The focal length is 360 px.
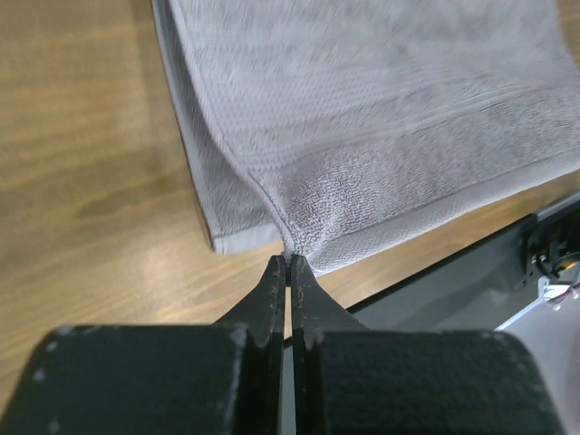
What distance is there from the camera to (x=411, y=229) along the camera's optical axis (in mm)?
210

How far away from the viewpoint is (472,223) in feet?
1.146

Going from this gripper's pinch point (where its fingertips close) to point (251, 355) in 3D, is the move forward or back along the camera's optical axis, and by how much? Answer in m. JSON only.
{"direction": "back", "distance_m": 0.108}

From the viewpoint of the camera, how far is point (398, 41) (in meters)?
0.254

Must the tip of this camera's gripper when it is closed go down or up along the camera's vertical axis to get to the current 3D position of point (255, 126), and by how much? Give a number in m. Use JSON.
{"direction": "up", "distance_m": 0.071}

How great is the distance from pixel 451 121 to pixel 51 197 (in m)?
0.261

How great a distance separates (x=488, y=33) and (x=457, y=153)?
132 millimetres

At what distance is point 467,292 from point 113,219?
0.339m

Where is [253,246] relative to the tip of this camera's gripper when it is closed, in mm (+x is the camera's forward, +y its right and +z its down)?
(84, -24, 3)

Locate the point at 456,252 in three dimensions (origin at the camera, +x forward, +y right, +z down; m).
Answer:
(0.348, 0.164, 0.037)

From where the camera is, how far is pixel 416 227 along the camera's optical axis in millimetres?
212

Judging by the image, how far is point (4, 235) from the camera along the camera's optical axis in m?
0.169

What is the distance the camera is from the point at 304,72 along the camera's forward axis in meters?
0.223

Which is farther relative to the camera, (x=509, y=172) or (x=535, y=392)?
(x=509, y=172)

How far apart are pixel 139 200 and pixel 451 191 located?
0.196 metres

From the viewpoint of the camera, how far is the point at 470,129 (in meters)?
0.261

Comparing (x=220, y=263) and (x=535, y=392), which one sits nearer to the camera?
(x=535, y=392)

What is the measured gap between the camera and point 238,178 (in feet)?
0.698

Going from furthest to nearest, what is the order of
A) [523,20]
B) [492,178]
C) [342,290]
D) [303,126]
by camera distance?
[523,20] → [342,290] → [492,178] → [303,126]

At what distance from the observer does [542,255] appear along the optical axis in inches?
15.74

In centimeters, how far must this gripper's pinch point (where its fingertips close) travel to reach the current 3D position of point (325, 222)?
3.6

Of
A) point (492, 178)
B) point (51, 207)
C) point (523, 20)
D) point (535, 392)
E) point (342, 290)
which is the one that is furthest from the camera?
point (523, 20)

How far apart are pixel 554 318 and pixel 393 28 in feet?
1.561

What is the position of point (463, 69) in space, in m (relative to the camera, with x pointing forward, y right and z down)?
(0.284, 0.140, -0.119)

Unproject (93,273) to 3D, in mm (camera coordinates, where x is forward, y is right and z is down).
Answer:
(192, -110, 32)

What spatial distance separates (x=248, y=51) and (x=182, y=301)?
157mm

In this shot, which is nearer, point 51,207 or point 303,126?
point 51,207
